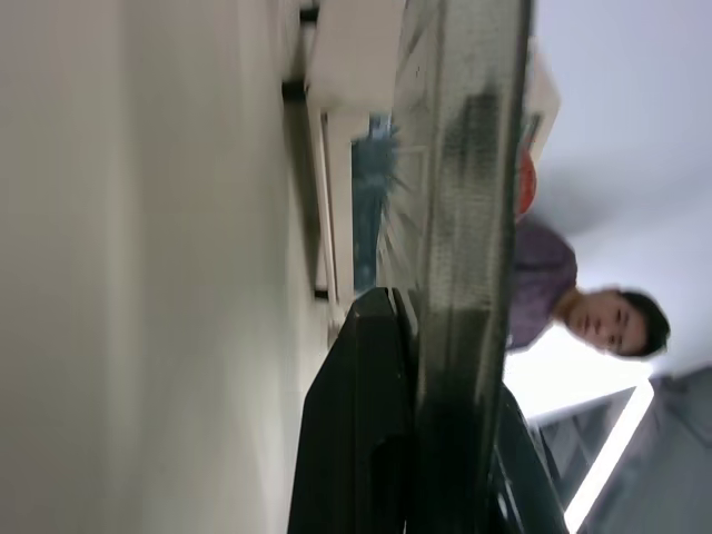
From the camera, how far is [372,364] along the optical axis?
66 millimetres

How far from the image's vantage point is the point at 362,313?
77 millimetres

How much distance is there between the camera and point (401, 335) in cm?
7.4

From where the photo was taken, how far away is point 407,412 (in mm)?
61

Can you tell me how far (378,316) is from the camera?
0.075m

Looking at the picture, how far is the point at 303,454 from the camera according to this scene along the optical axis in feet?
0.196
